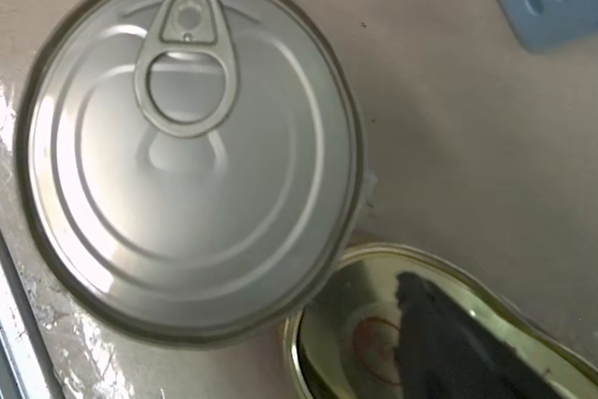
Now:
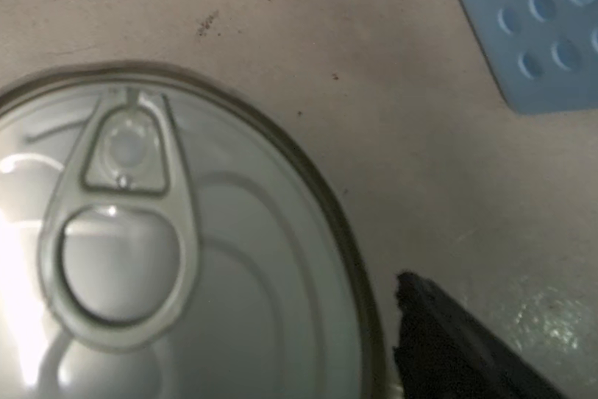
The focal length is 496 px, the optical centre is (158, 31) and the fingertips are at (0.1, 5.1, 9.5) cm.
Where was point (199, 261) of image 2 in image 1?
[238, 83]
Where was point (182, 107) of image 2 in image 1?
out of view
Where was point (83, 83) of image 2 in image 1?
out of view
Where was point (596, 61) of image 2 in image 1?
out of view
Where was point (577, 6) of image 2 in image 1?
out of view
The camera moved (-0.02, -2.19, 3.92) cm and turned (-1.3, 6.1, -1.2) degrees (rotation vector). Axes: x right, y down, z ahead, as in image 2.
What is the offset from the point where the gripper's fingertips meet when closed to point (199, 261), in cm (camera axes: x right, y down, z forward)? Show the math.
Match in image 1: (238, 83)
Lens distortion: small
Without the rotation = (238, 83) rotated by (1.3, -6.1, 1.2) degrees = (183, 72)
Disparity in y = 72 - 261 = -189 px
Pixels from centre = 72 - 31 = 41 px
Depth = (focal length · move down - pixels from centre · move ahead) / disparity = (496 · (-2.19) - 41 · 3.92) / (-189) = (-1086.24 - 160.72) / (-189) = -1246.96 / (-189) = 6.6 cm
Right of the camera ≈ 0.6 cm
Down from the camera ≈ 2.9 cm
From the fingertips = (right, down, depth) - fingertips = (0.6, 2.9, 6.6) - (0.1, 5.1, 9.5) = (0.5, -2.2, -2.9) cm
Is that point where the fingertips would close? no
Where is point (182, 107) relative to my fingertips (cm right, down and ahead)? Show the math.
Match in image 1: out of view, so can't triangulate
Depth by eye ≈ 7.7 cm
Right of the camera = (x - centre x) · depth / focal length = (182 - 158) · 7.7 / 496 = 0.4 cm
Down from the camera = (y - centre y) · depth / focal length = (107 - 31) · 7.7 / 496 = 1.2 cm
From the fingertips = (right, down, depth) - fingertips = (0.4, 1.2, 7.7) - (0.1, 5.1, 9.5) = (0.3, -3.9, -1.8) cm
Is that point where the fingertips would close? no
